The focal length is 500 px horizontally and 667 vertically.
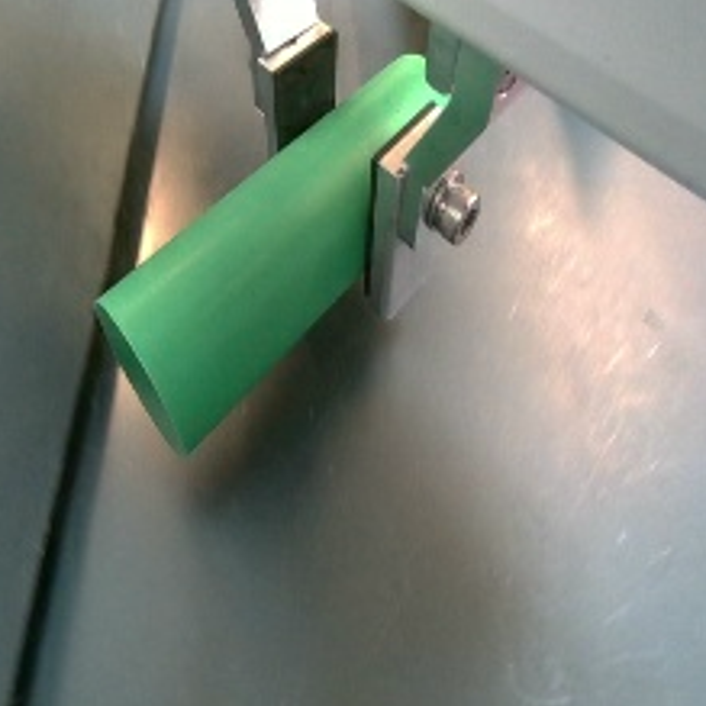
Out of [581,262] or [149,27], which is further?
[149,27]

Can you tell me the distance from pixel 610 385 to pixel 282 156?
11.0cm

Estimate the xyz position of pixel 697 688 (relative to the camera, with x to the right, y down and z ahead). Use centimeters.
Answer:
(7.8, 5.7, 12.0)

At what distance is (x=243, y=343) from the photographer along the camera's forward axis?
4.73 inches

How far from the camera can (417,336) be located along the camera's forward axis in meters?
0.16

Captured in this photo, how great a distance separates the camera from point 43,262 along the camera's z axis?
13.5 centimetres

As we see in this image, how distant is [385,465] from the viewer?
0.14 m

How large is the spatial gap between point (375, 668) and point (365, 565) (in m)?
0.02

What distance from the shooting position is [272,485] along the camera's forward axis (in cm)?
13.4

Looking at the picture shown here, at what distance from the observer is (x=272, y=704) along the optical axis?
0.11 m

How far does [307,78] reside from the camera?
0.474 ft

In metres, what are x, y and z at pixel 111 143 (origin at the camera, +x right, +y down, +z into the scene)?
(-0.085, -0.055, 0.169)

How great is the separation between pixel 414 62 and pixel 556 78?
10.3cm

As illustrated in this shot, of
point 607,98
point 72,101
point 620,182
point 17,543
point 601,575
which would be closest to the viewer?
point 607,98

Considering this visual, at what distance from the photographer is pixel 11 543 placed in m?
0.11

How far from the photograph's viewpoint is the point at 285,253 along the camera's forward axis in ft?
0.41

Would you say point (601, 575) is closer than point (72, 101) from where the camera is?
Yes

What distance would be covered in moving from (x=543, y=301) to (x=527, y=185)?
0.145 feet

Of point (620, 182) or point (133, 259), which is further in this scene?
point (620, 182)

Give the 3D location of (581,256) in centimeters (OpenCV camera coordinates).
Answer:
(8.0, -2.6, 18.1)

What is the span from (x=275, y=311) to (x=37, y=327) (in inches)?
2.54

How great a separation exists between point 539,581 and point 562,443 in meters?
0.03

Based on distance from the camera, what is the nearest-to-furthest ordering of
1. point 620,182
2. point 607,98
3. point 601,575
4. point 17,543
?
1. point 607,98
2. point 17,543
3. point 601,575
4. point 620,182
